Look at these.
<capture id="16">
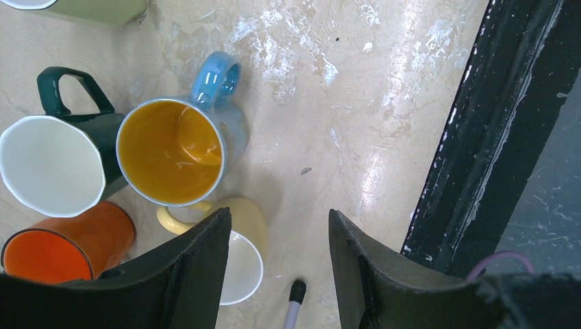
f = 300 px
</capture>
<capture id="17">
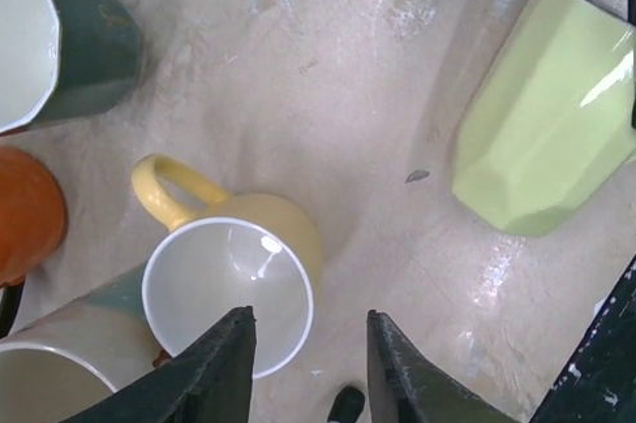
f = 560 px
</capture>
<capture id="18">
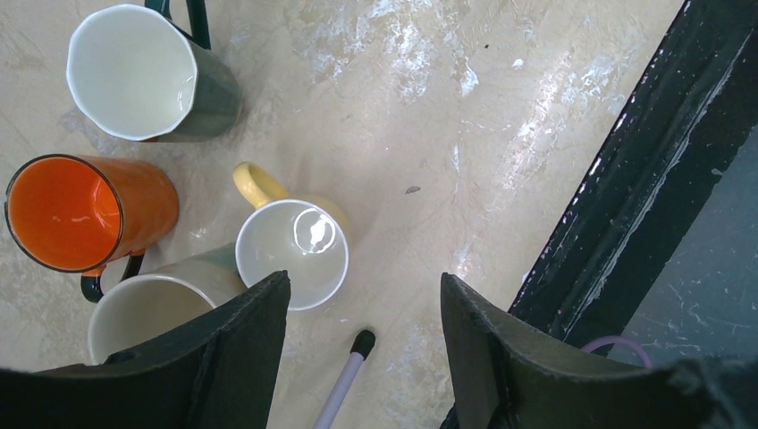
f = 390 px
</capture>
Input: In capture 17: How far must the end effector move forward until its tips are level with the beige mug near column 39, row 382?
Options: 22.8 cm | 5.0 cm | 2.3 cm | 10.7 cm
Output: 5.0 cm
